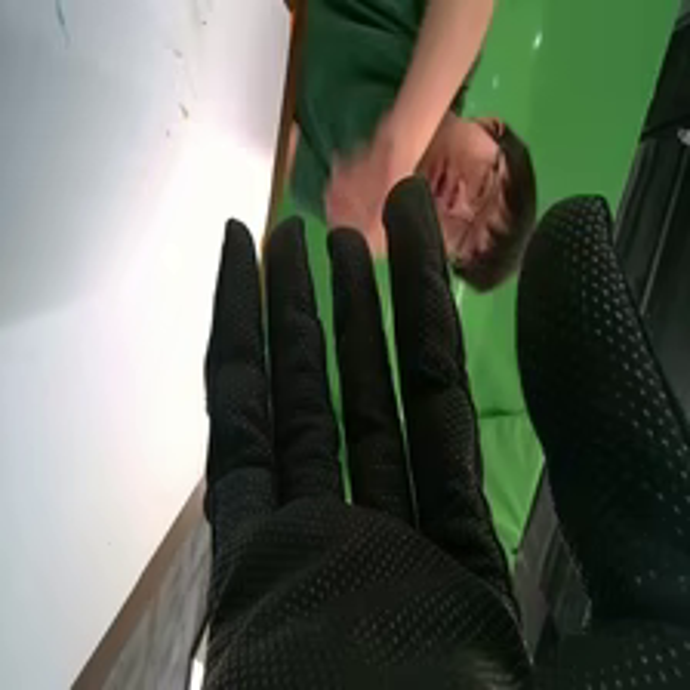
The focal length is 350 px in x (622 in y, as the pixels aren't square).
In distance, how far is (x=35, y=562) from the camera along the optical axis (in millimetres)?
176

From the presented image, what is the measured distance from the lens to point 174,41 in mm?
206

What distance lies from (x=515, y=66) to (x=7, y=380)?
4.938 feet

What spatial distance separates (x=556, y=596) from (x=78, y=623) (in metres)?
2.85

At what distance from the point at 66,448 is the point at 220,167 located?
16.3cm

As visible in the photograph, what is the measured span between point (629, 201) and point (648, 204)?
0.12 meters

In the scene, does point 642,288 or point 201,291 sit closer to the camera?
point 201,291

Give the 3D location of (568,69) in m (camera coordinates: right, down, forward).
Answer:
(0.823, -0.576, 1.290)

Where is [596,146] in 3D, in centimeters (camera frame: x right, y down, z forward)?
(93.8, -41.9, 130.6)

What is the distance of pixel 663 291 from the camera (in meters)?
2.16

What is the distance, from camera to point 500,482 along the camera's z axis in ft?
4.77

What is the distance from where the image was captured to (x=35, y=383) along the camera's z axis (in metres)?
0.15

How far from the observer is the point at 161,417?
27.0 cm

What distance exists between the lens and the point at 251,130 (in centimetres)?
34.0

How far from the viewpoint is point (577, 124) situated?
1.30 metres

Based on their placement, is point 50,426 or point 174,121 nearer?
point 50,426

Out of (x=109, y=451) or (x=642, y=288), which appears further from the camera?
(x=642, y=288)

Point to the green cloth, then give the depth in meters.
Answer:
(577,93), 1.295 meters
